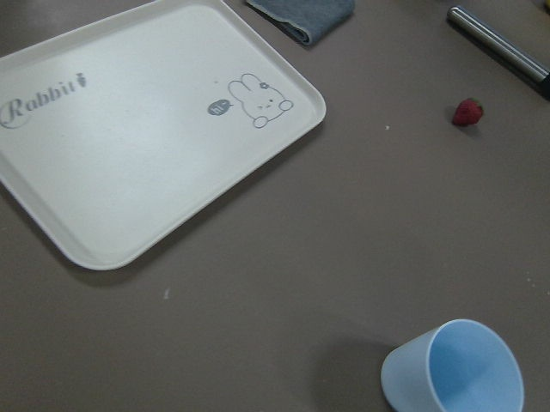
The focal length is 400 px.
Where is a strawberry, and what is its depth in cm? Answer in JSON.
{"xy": [468, 113], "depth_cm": 49.1}
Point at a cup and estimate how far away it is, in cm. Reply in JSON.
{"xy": [457, 368], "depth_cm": 32.0}
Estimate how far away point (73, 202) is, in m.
0.327
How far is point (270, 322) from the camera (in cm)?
33.1
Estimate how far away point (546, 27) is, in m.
0.691
